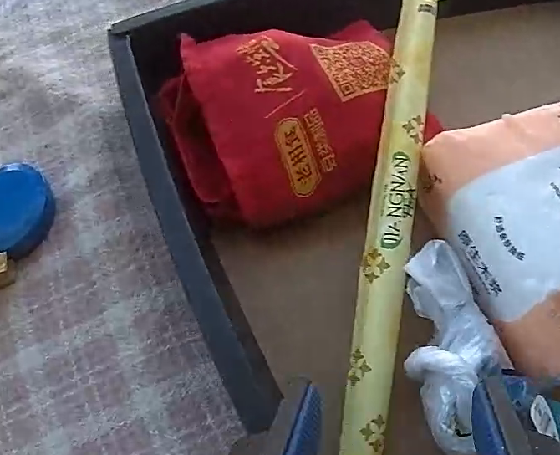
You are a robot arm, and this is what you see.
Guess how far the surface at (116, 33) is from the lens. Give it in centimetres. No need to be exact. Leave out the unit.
24

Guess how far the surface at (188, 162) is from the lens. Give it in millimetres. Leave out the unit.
223

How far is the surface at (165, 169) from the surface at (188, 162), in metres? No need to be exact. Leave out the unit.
0.03

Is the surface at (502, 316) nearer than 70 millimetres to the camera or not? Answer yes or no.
No.

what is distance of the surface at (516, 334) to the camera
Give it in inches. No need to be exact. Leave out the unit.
7

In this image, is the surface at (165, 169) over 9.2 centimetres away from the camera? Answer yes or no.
Yes.

